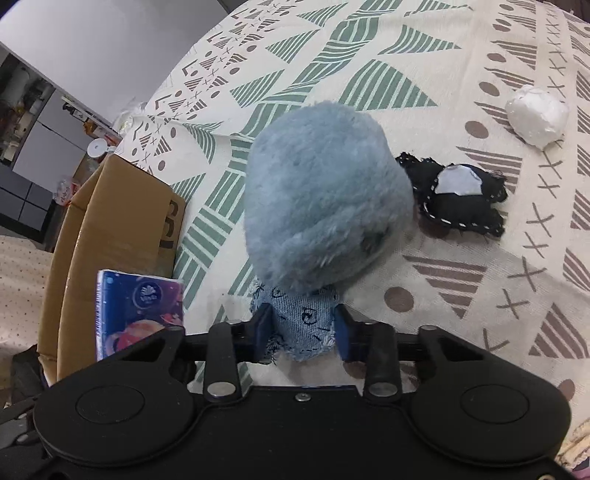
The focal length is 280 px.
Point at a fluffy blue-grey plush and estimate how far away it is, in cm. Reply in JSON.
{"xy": [328, 195], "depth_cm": 9.1}
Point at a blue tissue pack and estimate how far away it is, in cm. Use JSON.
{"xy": [134, 305], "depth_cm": 11.7}
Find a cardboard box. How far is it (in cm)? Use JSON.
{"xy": [124, 219], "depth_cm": 17.8}
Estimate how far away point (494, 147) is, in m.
0.14
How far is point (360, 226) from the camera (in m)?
0.10
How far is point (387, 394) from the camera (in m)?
0.06
